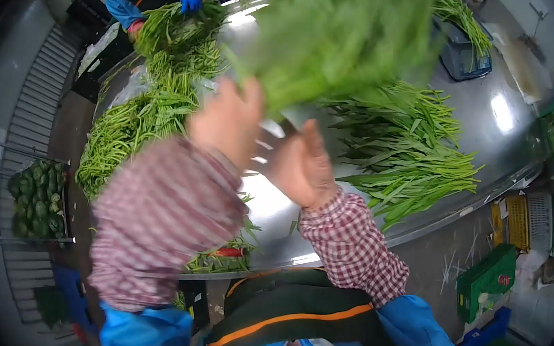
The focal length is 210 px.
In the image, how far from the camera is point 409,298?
0.762 ft

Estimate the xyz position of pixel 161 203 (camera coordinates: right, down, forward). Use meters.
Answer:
(-0.091, 0.025, 0.148)

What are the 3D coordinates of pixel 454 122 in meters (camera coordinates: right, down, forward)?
(0.562, -0.156, 0.474)

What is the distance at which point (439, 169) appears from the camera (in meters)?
0.46

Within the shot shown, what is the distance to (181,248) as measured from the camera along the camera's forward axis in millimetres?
152

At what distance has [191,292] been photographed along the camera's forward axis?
1.17m

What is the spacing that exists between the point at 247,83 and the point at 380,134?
42.6cm

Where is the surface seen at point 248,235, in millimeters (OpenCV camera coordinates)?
(-79, 174, 567)

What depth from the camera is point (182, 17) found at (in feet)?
1.85

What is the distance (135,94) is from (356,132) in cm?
97.7

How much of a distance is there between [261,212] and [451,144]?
633 millimetres

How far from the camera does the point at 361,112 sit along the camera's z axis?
0.56 meters

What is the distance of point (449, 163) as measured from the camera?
0.46 meters

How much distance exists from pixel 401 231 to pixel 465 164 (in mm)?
300

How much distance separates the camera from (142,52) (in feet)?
1.81

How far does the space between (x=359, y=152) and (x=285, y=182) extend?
34.8 centimetres

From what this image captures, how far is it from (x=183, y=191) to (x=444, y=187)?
635 mm

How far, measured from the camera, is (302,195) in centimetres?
27.0
